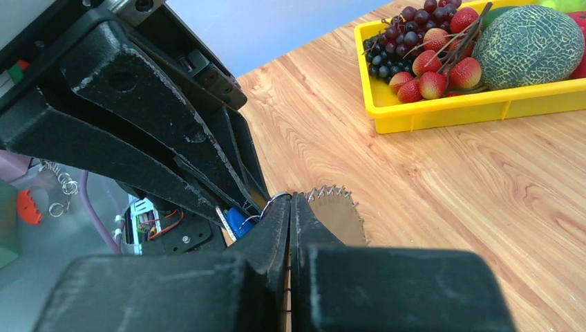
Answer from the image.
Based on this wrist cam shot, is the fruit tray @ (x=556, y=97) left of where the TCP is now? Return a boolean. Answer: false
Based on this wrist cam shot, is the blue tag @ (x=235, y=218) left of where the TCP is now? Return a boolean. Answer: true
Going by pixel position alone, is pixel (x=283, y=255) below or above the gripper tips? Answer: below
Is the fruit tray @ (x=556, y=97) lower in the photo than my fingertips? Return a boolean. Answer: false
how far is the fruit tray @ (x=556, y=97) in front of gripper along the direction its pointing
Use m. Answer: 0.234 m
